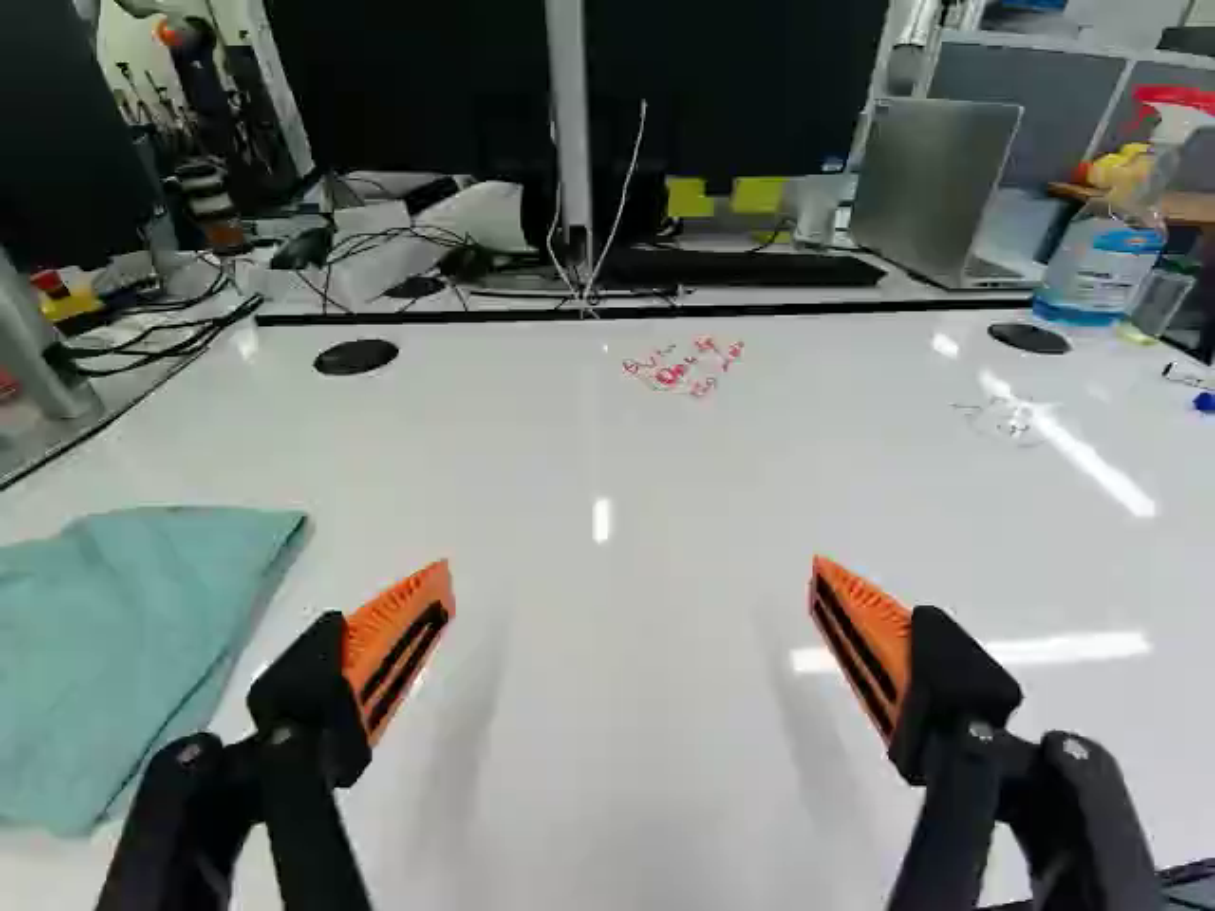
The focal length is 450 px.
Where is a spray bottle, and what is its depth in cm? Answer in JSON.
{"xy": [1109, 240], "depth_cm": 54.2}
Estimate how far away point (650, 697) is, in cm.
23.2
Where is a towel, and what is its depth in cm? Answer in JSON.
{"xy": [143, 636], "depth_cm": 23.2}
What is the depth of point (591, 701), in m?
0.230
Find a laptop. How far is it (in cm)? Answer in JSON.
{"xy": [936, 186], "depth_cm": 66.2}
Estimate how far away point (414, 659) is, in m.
0.153
